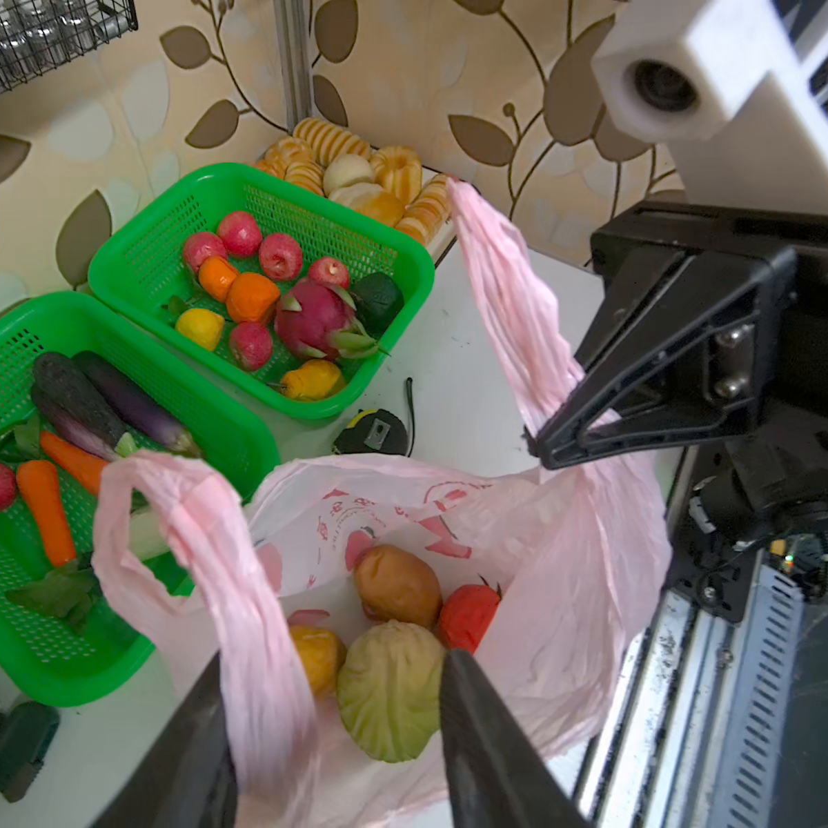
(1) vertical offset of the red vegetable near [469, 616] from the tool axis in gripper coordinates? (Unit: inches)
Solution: down by 8.4
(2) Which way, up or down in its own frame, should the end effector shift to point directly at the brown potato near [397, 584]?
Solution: down
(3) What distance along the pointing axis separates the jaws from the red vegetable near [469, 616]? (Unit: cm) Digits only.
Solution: 19.9
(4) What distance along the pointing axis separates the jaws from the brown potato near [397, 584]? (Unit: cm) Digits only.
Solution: 22.8
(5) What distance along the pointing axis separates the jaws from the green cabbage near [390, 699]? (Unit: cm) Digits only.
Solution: 15.8
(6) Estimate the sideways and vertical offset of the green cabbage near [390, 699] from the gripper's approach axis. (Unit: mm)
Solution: right by 37; down by 248
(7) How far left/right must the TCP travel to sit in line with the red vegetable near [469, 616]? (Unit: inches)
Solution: right by 4.0
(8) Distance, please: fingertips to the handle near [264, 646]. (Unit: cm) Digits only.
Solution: 2.3
